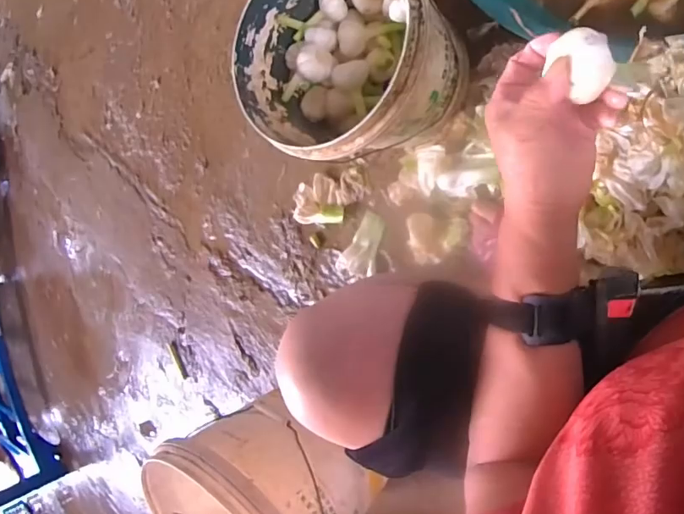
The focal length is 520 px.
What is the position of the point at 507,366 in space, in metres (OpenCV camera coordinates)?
(0.108, 0.076, 0.334)

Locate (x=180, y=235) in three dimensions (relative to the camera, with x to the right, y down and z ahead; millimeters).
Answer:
(-338, -33, 1031)

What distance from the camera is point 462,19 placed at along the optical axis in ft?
2.258

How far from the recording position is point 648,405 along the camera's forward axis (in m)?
0.233

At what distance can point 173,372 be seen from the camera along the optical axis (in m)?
1.104

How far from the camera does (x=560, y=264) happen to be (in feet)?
1.053

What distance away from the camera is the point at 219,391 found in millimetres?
1033

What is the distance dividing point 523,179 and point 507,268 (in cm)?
6.2

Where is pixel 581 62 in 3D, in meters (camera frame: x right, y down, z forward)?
(0.141, -0.120, 0.274)

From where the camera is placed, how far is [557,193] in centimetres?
30.9

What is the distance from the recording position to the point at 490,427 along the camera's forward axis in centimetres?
34.0

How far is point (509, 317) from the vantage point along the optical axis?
0.334 m

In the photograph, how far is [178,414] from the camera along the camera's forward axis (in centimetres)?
113.9
